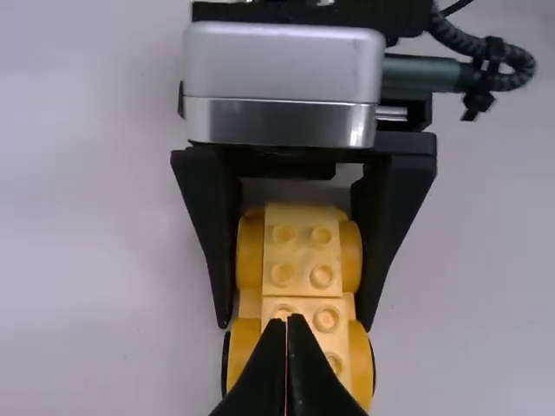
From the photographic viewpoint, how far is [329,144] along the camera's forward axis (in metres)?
0.093

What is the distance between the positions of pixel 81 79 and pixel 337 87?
201 mm

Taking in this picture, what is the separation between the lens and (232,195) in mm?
146

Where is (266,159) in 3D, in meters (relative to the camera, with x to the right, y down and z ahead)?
(-0.009, -0.026, 0.169)

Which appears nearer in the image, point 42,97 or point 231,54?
point 231,54

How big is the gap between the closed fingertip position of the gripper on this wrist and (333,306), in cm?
4.1

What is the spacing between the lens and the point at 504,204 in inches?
8.12

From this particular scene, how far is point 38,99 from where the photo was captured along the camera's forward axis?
8.13 inches

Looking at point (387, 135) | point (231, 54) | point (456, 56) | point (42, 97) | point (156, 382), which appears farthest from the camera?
point (456, 56)

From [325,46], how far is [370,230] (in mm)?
78

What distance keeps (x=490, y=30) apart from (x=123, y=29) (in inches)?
11.43

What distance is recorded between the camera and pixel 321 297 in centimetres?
13.3

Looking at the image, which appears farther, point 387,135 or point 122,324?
point 122,324

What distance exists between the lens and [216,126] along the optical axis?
3.60 inches

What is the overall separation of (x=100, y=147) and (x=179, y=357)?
0.417 ft

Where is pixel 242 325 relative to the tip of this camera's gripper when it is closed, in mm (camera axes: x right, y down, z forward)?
(-18, 12, 41)

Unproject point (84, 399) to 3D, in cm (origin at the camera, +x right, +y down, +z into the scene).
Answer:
(-8.5, 8.0, 14.2)

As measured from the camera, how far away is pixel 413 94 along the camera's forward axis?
0.129m

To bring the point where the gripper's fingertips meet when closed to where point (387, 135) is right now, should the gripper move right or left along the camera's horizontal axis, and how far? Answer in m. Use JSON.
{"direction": "right", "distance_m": 0.038}

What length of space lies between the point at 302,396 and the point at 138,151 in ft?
0.581

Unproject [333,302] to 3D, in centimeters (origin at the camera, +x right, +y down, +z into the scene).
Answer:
(1.9, 3.6, 13.3)

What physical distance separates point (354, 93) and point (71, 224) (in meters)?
0.160

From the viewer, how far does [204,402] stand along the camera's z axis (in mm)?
146

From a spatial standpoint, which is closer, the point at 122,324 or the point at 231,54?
the point at 231,54

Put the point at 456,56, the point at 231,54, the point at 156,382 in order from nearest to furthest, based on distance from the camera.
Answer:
the point at 231,54, the point at 156,382, the point at 456,56

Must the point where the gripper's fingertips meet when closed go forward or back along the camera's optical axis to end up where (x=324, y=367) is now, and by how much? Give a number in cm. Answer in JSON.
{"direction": "back", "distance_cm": 3.0}

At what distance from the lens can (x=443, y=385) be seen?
15.8 cm
